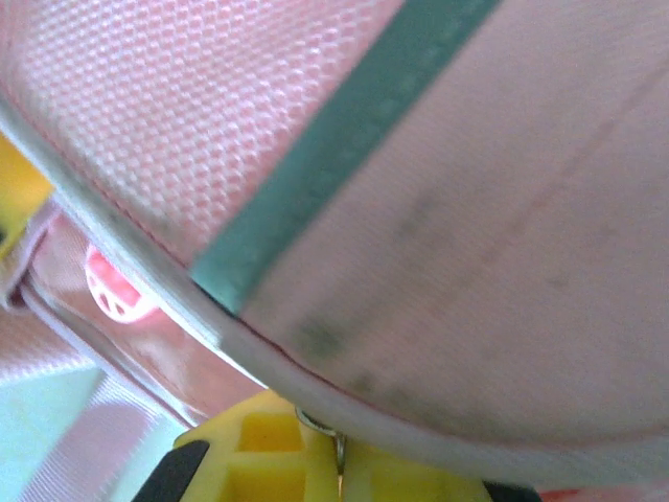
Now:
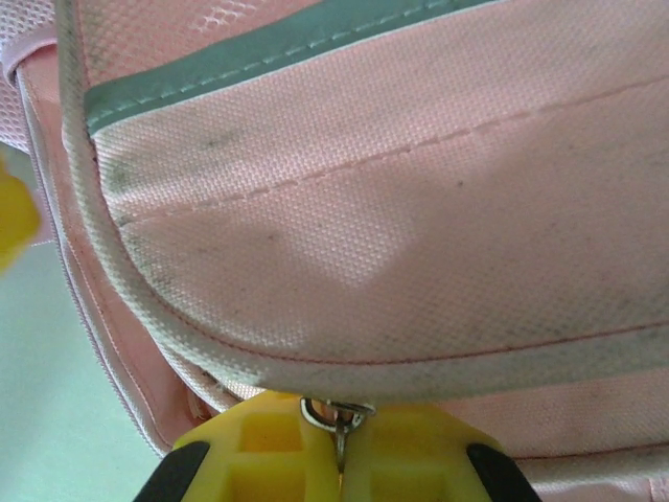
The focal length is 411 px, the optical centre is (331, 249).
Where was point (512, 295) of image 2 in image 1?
out of view
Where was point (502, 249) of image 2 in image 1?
out of view
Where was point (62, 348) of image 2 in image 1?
out of view
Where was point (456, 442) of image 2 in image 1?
on the gripper
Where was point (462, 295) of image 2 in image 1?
out of view
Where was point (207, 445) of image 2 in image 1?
on the gripper
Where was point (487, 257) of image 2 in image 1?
out of view
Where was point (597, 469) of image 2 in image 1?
out of view
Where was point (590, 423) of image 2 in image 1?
out of view
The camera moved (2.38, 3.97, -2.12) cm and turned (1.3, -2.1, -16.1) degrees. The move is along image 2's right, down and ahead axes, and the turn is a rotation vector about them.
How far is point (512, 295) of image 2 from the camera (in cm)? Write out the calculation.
In image 1: out of view, so can't triangulate
Depth ~ 6.7 cm
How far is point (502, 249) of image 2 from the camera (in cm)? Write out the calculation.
In image 1: out of view, so can't triangulate
Depth ~ 6.9 cm
